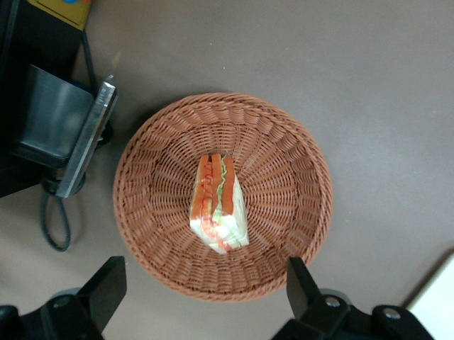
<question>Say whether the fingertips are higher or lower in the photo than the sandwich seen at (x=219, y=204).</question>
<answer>lower</answer>
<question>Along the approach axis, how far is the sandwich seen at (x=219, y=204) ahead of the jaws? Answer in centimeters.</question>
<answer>approximately 13.6 centimetres</answer>
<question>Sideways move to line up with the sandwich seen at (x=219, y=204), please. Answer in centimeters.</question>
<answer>right 0.3 centimetres</answer>
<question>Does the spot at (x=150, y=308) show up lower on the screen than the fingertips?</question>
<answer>yes</answer>
